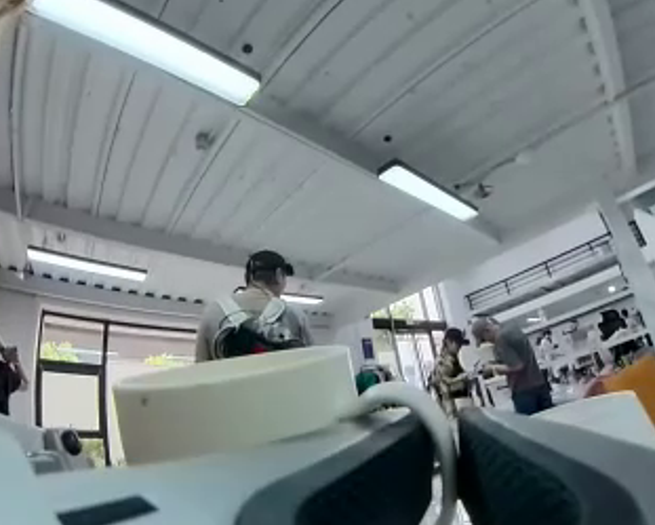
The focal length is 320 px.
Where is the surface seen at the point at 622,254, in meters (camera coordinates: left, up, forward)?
(-3.021, 0.071, 2.334)

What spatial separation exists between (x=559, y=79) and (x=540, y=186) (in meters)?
1.553

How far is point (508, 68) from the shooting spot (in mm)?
1704

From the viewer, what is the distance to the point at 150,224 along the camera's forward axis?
3205 mm

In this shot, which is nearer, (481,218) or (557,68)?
(557,68)

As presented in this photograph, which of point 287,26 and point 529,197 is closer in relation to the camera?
point 287,26

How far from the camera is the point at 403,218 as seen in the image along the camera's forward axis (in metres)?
3.440

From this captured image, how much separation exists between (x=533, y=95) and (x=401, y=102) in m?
1.062

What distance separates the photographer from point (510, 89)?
1.863 metres

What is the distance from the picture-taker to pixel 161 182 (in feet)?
8.833

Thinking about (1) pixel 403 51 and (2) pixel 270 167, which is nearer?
(1) pixel 403 51

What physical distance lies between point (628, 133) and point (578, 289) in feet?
6.212

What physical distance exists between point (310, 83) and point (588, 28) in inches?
74.14

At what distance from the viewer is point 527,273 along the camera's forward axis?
153.94 inches

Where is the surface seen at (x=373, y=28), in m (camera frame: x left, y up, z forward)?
(-0.176, 1.334, 1.567)

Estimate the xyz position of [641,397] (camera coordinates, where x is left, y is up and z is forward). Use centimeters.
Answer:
(-156.3, -76.5, 103.6)

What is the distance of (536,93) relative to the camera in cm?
185.8

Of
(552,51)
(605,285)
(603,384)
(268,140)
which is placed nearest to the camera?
(603,384)

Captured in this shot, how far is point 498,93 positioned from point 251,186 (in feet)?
7.080

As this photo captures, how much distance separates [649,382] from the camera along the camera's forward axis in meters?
1.043

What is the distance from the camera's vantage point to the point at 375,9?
1.464 m

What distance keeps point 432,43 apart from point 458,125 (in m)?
0.777

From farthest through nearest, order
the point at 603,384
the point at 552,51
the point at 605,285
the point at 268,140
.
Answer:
the point at 605,285
the point at 268,140
the point at 552,51
the point at 603,384
